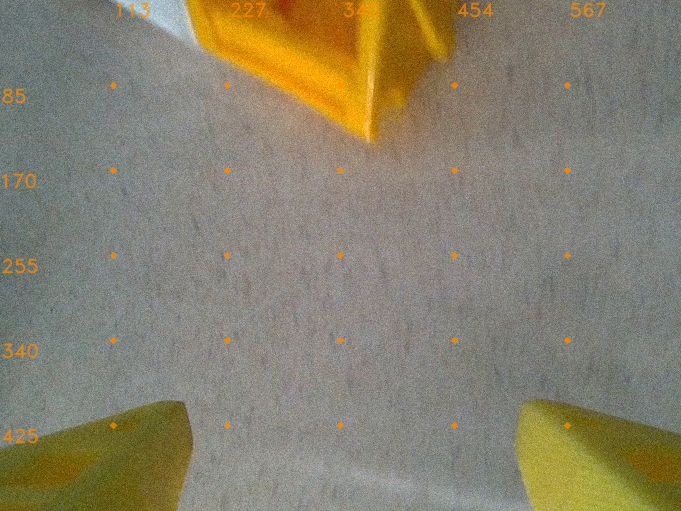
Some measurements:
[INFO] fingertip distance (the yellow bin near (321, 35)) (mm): 184
